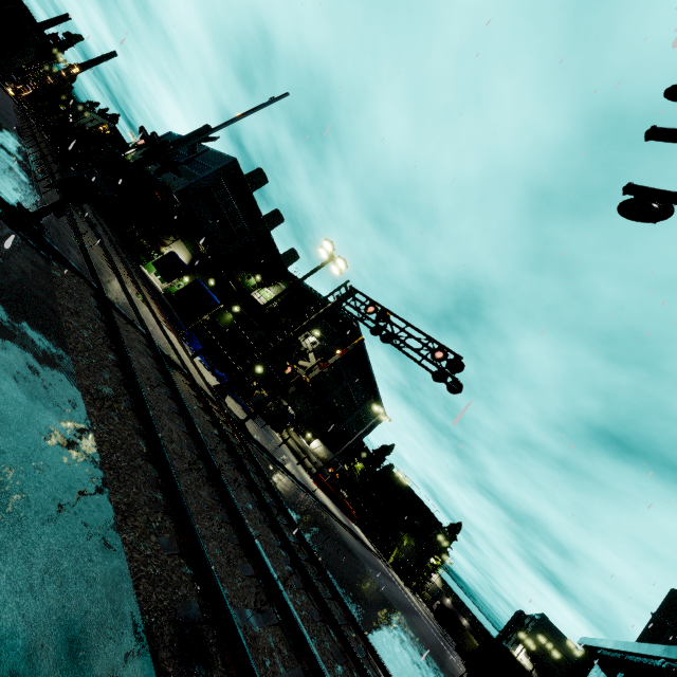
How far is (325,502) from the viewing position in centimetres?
2869

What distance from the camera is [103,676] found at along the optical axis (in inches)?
95.6

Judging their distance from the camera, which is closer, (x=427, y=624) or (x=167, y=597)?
(x=167, y=597)

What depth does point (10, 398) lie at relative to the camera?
3.62 meters

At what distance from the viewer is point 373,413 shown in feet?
180

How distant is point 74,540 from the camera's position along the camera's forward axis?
3055 mm

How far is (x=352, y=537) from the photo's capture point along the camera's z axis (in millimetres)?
32625

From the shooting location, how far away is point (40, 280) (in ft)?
22.6

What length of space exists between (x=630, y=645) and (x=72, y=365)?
3658 centimetres

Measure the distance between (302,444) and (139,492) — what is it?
37322 millimetres

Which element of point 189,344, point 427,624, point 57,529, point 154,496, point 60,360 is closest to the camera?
point 57,529

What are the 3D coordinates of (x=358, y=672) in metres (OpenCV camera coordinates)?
(0.37, 6.39, 6.48)

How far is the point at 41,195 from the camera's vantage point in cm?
1242

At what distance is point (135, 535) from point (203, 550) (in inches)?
33.6

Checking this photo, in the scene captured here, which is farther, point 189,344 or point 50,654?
point 189,344

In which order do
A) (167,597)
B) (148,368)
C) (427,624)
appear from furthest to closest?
(427,624) → (148,368) → (167,597)

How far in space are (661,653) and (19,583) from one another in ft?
104

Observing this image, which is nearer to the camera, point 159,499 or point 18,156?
point 159,499

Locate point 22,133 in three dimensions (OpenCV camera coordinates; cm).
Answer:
(-2112, -1369, 2264)

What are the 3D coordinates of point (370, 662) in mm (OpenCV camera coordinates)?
(774, 7782, 8125)

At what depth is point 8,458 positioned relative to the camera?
304cm

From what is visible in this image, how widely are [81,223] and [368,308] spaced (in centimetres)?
1435

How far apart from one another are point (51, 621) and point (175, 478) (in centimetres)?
264
